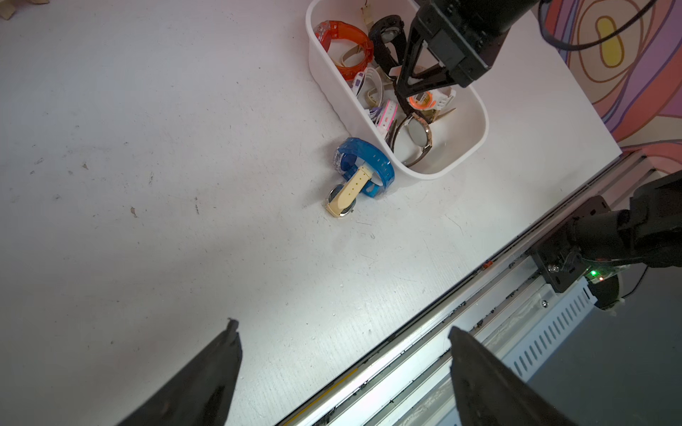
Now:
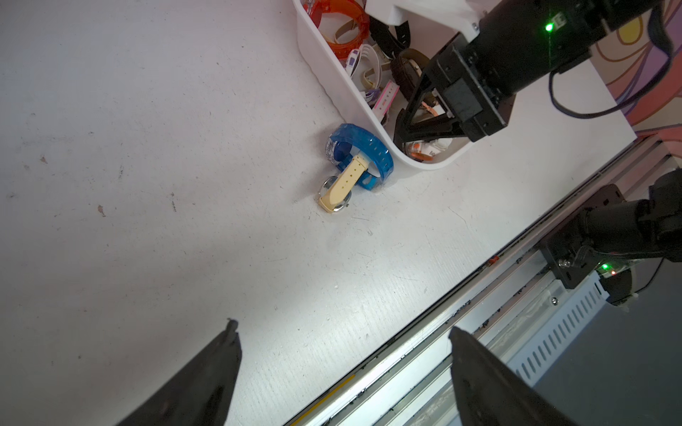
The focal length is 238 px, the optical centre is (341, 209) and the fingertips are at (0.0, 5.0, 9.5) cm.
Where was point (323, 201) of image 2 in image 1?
[331, 207]
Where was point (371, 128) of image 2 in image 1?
[374, 141]
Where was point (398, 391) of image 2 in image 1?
[398, 384]
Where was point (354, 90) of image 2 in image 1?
[358, 106]
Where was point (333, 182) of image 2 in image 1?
[340, 189]
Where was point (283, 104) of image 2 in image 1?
[295, 119]
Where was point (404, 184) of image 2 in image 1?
[404, 192]
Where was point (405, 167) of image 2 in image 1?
[405, 176]
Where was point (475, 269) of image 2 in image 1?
[470, 273]
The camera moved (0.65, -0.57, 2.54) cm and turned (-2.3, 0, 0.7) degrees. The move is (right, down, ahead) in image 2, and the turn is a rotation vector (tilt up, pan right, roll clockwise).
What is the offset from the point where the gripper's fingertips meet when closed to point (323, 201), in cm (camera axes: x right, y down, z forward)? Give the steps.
In image 1: (331, 207)
Lens distortion: small
With the camera's turn undone = (331, 207) rotated by (2.3, 0, -0.7) degrees = (331, 198)
Parallax in x = 331 − 323 = 8 px, too small to triangulate
Depth ≈ 24.9 cm
Right of the camera = (x − centre x) × depth / focal length = (323 − 341) × 24.9 / 238 = -1.9 cm
Down from the camera = (y − centre y) × depth / focal length = (201 − 209) × 24.9 / 238 = -0.8 cm
From the fingertips = (right, down, depth) − fingertips = (-1.9, -0.8, 24.9) − (0.0, 5.0, 9.5) = (-1.9, -5.8, 15.4) cm
If I closed now, would that point be between the fingertips? no
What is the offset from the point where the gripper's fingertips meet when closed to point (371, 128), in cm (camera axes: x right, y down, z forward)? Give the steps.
In image 1: (374, 141)
Lens distortion: small
With the camera's turn undone = (374, 141) rotated by (2.3, 0, -0.7) degrees = (374, 130)
Parallax in x = 374 − 371 = 3 px, too small to triangulate
Depth ≈ 24.2 cm
Right of the camera ≈ 3.0 cm
Down from the camera ≈ -7.8 cm
From the fingertips = (right, down, depth) − fingertips = (3.0, -7.8, 24.2) − (0.0, 5.0, 9.5) = (3.0, -12.8, 14.7) cm
If I closed now, would that point be between the fingertips? no
